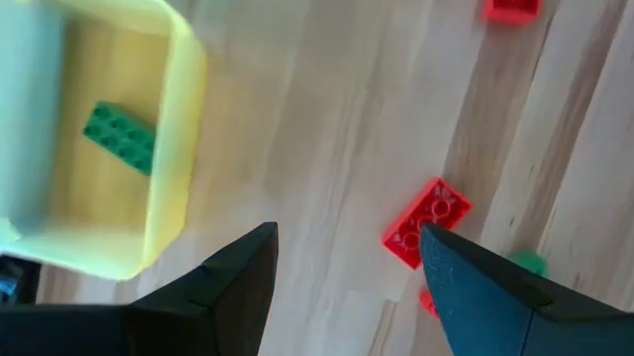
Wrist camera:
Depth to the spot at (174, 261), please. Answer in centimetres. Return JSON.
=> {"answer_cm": 29.7}
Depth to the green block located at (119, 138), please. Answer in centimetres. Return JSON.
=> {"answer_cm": 26.9}
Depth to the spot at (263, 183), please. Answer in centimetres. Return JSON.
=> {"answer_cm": 28.1}
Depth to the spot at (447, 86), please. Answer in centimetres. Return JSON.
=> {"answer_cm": 25.5}
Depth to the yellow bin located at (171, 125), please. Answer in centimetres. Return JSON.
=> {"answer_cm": 22.7}
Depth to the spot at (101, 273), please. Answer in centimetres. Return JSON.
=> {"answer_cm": 23.2}
